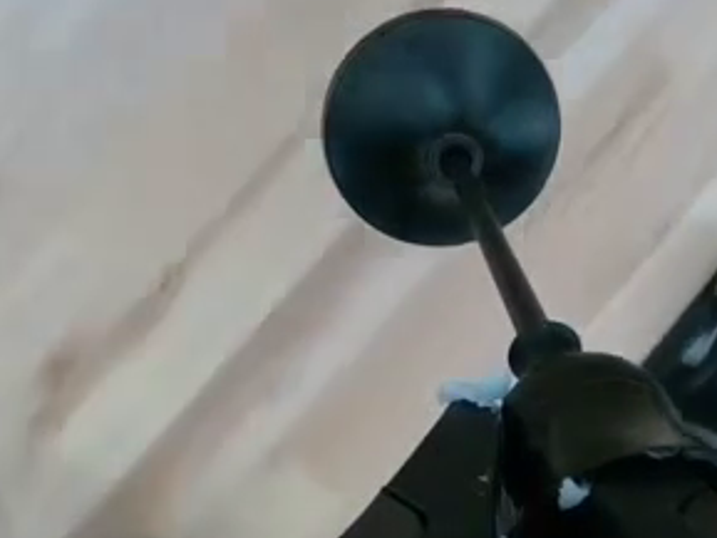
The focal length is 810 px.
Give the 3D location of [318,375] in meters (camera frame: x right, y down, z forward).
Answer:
(-0.018, 0.052, 0.393)

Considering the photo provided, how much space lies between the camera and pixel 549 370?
0.341 feet

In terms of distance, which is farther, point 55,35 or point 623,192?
point 623,192

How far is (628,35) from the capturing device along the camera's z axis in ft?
1.323

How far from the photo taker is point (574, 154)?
40.8cm

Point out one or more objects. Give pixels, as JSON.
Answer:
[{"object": "thin stem", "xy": [502, 269]}]

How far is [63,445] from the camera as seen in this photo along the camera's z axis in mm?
365

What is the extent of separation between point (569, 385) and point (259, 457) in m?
0.313

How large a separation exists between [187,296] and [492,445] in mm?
296

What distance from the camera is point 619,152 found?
0.415 metres

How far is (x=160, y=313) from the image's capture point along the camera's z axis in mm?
365

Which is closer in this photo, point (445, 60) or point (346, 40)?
point (445, 60)

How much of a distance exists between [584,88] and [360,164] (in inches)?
9.27

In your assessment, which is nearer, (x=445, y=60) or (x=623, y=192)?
(x=445, y=60)

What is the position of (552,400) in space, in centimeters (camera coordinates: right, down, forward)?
(2.3, 1.6, 9.5)

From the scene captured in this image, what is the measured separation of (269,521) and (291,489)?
0.020 metres

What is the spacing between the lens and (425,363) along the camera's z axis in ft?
1.338

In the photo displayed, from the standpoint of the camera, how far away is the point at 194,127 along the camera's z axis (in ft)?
1.158
